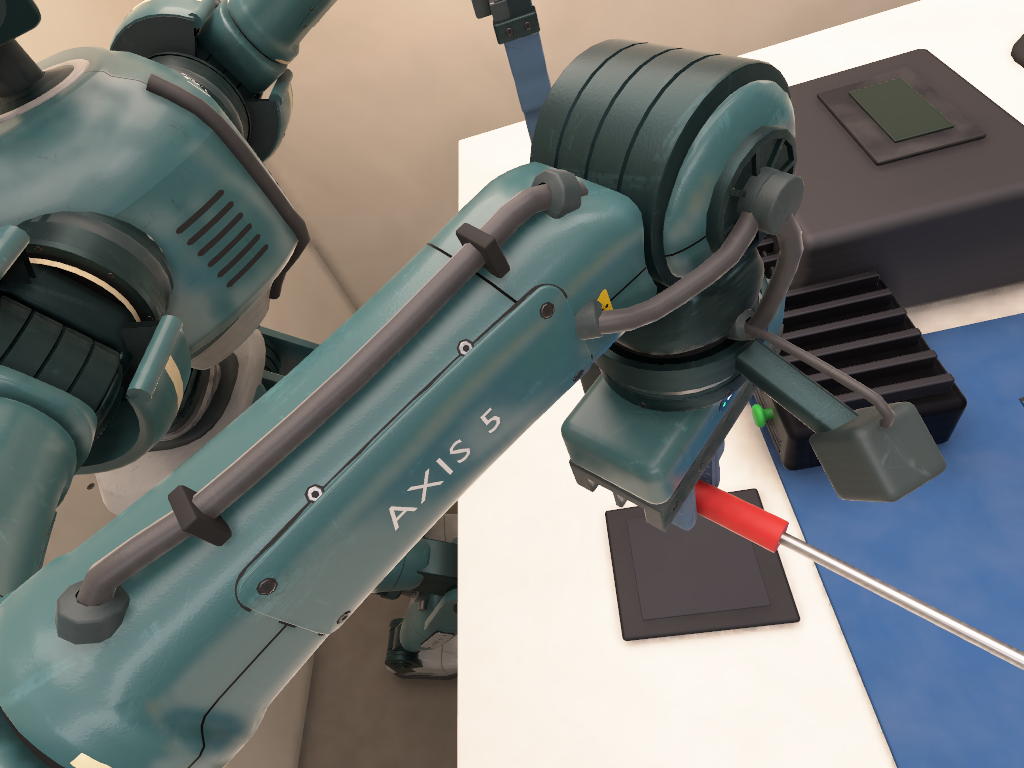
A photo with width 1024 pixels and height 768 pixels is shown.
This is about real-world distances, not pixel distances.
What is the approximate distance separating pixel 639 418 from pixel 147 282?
391 mm

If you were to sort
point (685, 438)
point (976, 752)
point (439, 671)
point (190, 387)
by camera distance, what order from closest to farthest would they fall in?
point (685, 438) < point (976, 752) < point (190, 387) < point (439, 671)

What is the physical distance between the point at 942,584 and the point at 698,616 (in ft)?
0.56

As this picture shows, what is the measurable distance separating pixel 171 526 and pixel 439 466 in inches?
2.29

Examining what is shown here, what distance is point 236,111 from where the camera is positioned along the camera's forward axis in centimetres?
60.8

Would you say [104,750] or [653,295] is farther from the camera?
[653,295]

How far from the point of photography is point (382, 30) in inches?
51.69

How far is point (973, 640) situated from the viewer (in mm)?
259

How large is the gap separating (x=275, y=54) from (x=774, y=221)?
0.66m

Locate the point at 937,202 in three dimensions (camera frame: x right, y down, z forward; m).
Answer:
(0.349, -0.149, 0.483)

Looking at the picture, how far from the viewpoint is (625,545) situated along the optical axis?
0.49 metres

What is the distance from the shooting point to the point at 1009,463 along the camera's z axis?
45.4cm

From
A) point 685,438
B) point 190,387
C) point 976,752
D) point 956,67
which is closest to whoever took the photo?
point 685,438

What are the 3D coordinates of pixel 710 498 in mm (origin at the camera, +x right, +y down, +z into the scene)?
(109, 63, 322)

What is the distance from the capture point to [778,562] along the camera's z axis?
45.3 centimetres

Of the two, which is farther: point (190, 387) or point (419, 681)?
point (419, 681)

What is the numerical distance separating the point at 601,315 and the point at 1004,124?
589 millimetres

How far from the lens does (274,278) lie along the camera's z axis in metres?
0.56

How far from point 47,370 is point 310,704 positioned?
1127 millimetres

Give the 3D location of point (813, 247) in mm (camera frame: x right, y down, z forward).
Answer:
(256, -116, 500)

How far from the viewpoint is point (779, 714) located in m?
0.40

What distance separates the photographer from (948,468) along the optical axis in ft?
1.52

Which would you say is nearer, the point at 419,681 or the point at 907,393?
the point at 907,393
